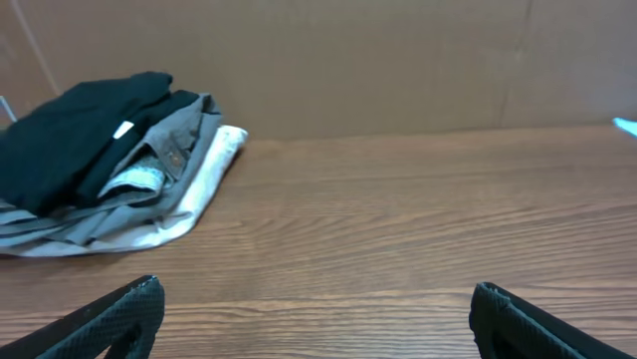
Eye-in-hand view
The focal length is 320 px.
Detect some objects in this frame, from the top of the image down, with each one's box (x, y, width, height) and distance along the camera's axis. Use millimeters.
black folded cloth: [0, 72, 197, 143], 323 mm
gray garment: [0, 94, 215, 152], 375 mm
gray garment: [64, 114, 158, 130], 332 mm
white cloth: [0, 126, 248, 131], 502 mm

